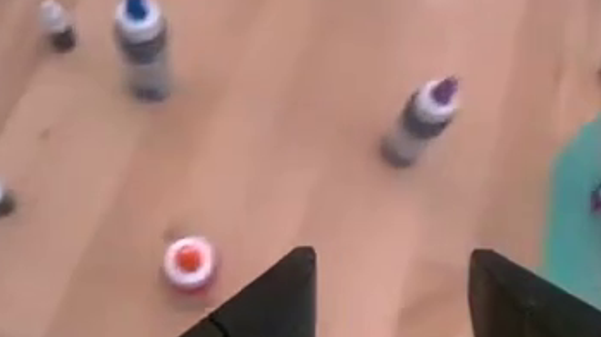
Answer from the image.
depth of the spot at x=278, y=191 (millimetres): 449
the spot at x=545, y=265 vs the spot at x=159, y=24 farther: spot at x=545, y=265
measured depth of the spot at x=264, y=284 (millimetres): 88
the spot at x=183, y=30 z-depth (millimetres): 490
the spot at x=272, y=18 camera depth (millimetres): 507
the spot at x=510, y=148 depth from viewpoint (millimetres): 493
